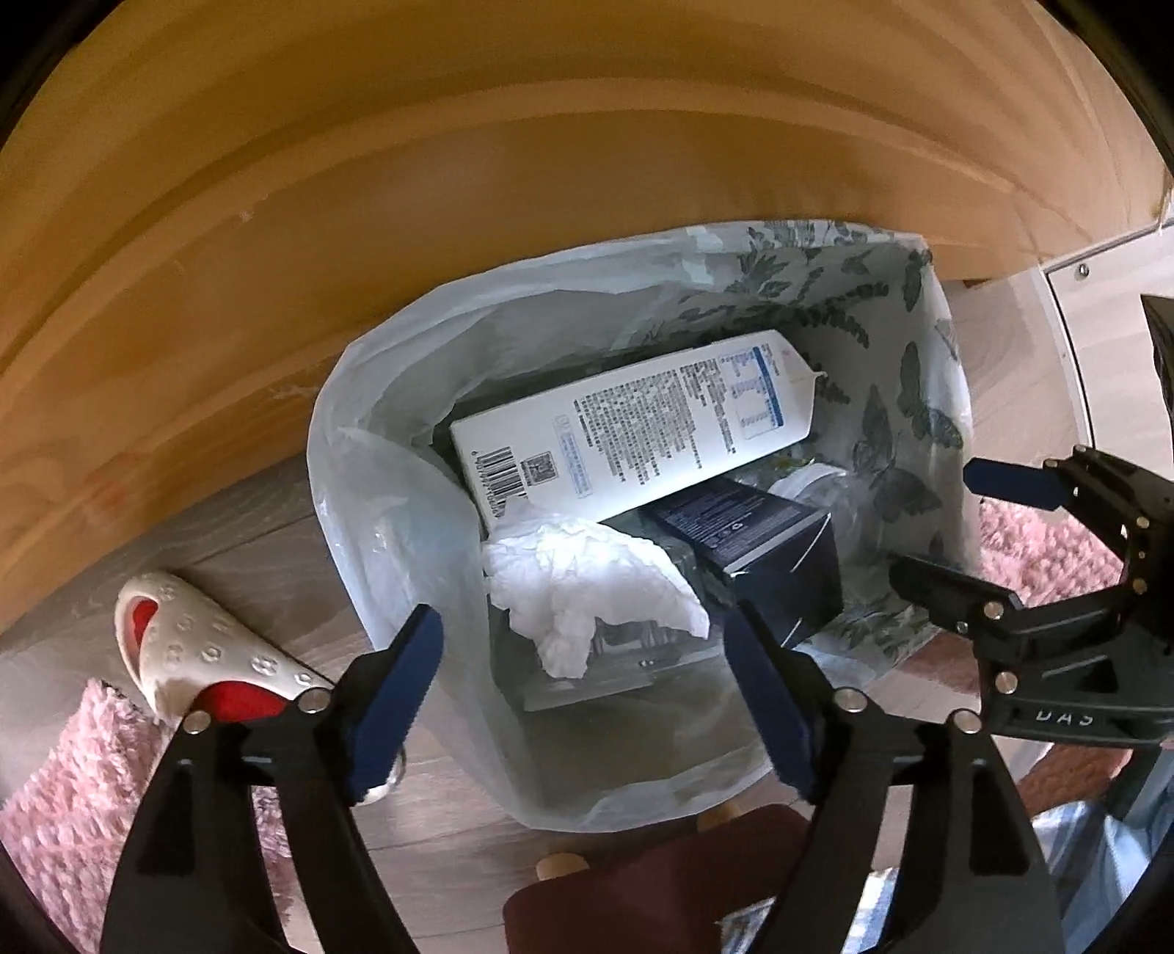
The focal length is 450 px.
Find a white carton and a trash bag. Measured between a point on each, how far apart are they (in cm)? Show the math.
White carton: pixel (593, 448), depth ≈ 22.1 cm
Trash bag: pixel (853, 296), depth ≈ 21.2 cm
Offset in the image plane ≈ 18.1 cm
Depth offset = 22.1 - 21.2 = 0.9 cm
Total distance = √(offset in the image plane² + depth offset²) = √(18.1² + 0.9²) = 18.1 cm
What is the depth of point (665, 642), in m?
0.192
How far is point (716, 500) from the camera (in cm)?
25.6
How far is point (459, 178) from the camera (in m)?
0.074
